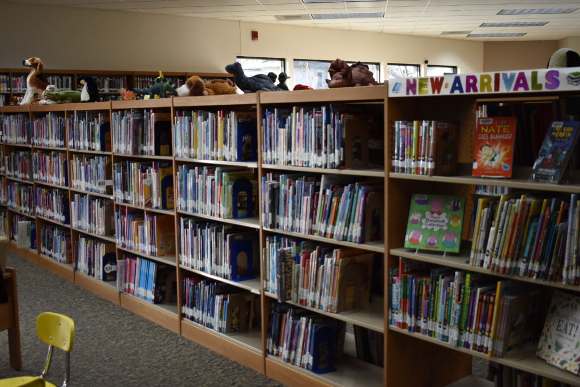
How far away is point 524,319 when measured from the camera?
2467 mm

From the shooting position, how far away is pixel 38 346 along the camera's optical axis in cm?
416

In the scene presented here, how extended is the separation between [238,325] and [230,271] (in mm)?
425

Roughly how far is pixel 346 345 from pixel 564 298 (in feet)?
5.46

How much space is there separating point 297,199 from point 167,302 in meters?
1.92

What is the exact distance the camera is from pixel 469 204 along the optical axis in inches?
122

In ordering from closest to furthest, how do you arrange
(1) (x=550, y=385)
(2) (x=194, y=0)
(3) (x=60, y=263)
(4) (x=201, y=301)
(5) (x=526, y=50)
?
(1) (x=550, y=385) < (4) (x=201, y=301) < (3) (x=60, y=263) < (2) (x=194, y=0) < (5) (x=526, y=50)

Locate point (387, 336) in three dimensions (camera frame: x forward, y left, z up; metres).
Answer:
(2.83, -0.47, -0.68)

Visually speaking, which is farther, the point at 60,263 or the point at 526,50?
the point at 526,50

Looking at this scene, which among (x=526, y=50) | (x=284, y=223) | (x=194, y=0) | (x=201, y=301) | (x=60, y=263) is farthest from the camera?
(x=526, y=50)

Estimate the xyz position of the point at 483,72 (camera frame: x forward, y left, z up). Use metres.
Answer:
(2.36, -0.77, 0.48)

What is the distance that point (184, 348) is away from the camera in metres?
4.09

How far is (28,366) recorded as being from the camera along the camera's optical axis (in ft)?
12.5

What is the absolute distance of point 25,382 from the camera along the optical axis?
241 cm

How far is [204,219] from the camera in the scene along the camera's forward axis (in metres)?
4.24

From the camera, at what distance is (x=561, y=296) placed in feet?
7.80

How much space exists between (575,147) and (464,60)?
14100 mm

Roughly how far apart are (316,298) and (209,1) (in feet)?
24.4

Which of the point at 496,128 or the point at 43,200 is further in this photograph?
the point at 43,200

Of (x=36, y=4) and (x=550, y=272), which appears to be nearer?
(x=550, y=272)

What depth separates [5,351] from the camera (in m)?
4.07

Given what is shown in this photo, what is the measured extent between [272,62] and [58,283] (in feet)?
25.7

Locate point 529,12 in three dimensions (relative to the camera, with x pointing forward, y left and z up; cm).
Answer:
(1094, -443, 335)
